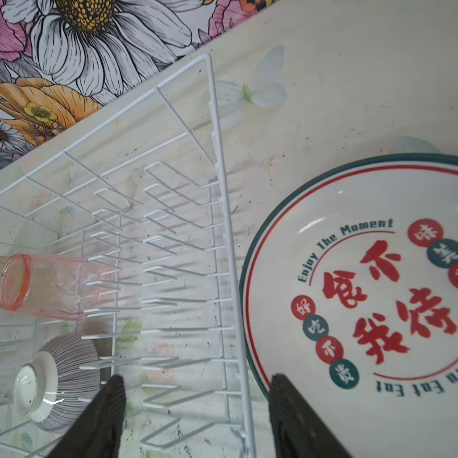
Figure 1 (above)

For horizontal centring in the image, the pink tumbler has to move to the right.
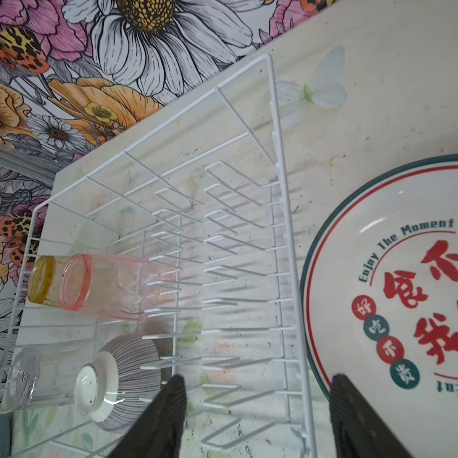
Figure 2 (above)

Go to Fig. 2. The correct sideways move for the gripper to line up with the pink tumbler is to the left.
